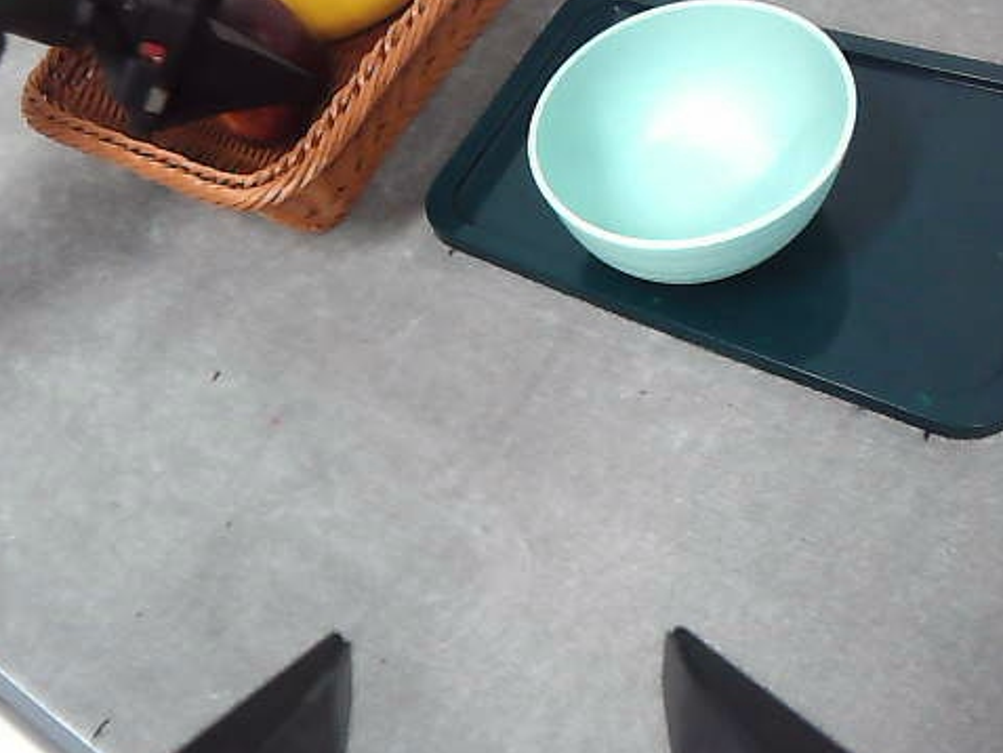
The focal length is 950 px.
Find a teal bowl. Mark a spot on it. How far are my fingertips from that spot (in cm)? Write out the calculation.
Where the fingertips would meet: at (510, 662), depth: about 12.3 cm
Teal bowl: at (688, 137), depth: about 40.7 cm
Ahead = object depth - fingertip depth = 40.7 - 12.3 = 28.4 cm
Right of the fingertips: about 7.9 cm
Down from the fingertips: about -15.7 cm
Total distance = sqrt(ahead^2 + right^2 + down^2) = sqrt(28.4^2 + 7.9^2 + (-15.7)^2) = 33.4 cm
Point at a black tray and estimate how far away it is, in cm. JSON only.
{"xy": [922, 301], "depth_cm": 35.9}
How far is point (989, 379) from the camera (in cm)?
33.8
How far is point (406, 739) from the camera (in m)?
0.340
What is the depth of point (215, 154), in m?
0.496
